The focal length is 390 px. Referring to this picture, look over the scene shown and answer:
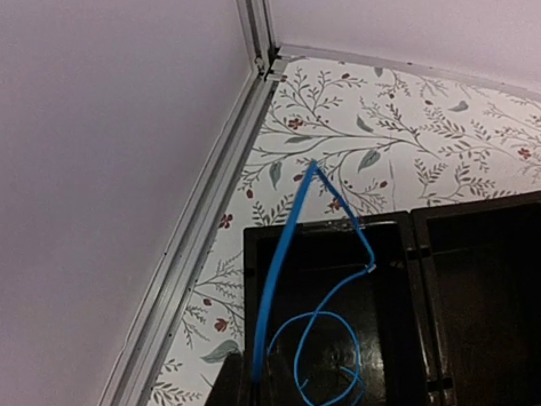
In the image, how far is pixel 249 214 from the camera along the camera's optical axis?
14.70 inches

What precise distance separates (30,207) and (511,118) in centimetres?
47.8

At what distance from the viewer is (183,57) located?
13.97 inches

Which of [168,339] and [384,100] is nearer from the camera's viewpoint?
[168,339]

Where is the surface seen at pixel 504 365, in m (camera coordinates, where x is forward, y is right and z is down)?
(0.272, 0.198, 0.141)

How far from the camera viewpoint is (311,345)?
1.001 feet

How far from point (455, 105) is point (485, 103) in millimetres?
40

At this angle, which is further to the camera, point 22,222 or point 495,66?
point 495,66

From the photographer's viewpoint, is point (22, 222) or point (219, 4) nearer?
point (22, 222)

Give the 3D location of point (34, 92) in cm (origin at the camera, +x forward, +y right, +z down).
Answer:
(20.0, -14.3, -6.5)

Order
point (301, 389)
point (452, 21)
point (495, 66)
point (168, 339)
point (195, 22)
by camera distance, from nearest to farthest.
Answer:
point (301, 389)
point (168, 339)
point (195, 22)
point (452, 21)
point (495, 66)

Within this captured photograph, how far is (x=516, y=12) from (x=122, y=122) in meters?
0.425

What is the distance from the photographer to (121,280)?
33.8 centimetres

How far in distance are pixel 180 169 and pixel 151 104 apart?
0.093 metres

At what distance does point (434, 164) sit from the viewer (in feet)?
1.226

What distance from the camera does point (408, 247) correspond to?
0.256 metres

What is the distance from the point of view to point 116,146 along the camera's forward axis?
29.3 cm

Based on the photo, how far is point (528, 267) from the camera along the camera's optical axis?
0.277 m

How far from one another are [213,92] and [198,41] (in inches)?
2.73

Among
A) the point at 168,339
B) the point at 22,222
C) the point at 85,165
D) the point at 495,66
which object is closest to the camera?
the point at 22,222

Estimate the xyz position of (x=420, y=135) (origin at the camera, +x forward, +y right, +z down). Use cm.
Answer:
(39.1, 16.0, -7.0)

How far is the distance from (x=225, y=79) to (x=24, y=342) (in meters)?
0.353

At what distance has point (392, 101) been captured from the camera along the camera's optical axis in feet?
1.372
